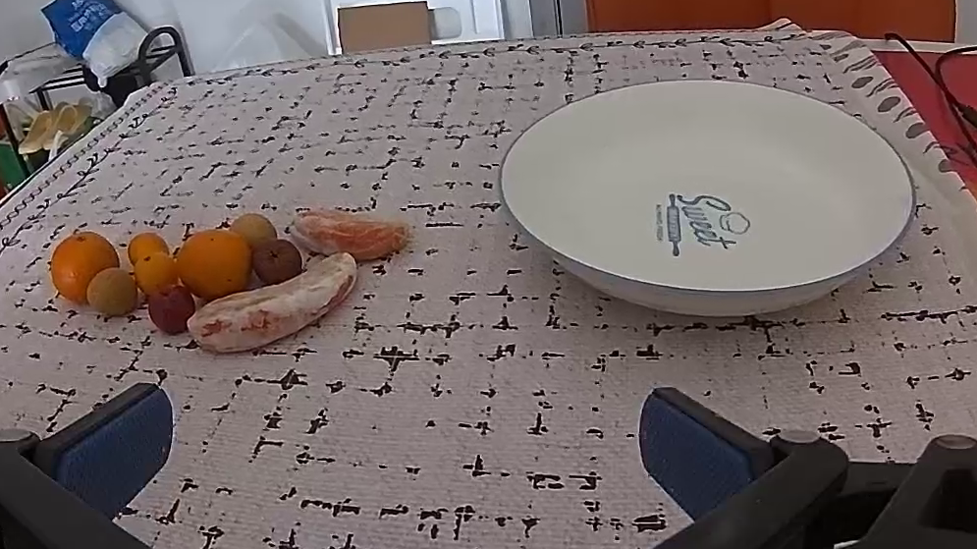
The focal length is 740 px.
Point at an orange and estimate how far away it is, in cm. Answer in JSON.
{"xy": [214, 260], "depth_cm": 35.7}
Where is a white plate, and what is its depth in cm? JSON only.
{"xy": [700, 198], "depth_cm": 36.0}
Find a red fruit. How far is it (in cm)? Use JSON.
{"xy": [171, 309], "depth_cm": 34.7}
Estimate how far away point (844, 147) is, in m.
0.334
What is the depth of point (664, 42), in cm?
56.9
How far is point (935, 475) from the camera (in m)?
0.067
